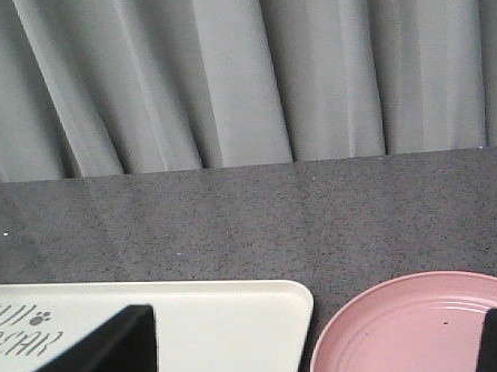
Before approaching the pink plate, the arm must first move 56mm to the right and 194mm down.
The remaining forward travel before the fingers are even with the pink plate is 245mm.
